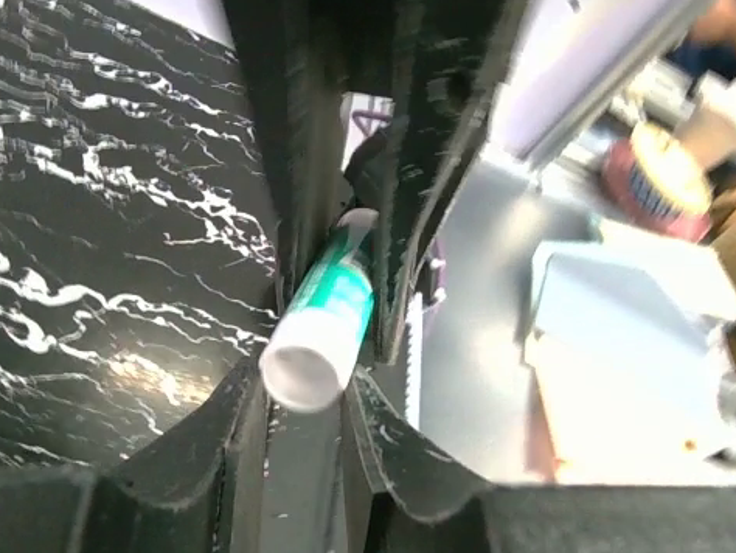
Query: How far would my fingertips travel in a straight line to get to the glue stick?
Result: roughly 2.7 cm
